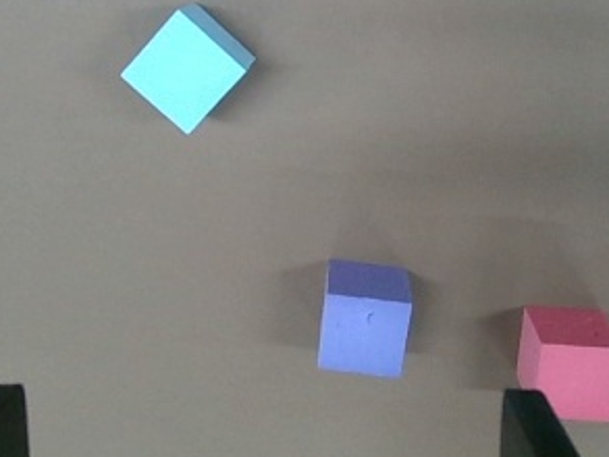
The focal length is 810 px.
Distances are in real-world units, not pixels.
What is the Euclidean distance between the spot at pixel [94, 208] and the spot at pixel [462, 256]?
about 0.285 meters

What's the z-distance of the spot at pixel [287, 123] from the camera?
about 0.593 meters

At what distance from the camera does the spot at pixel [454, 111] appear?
about 0.583 meters

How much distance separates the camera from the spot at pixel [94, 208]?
about 0.625 meters

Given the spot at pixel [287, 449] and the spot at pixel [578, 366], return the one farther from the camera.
the spot at pixel [287, 449]

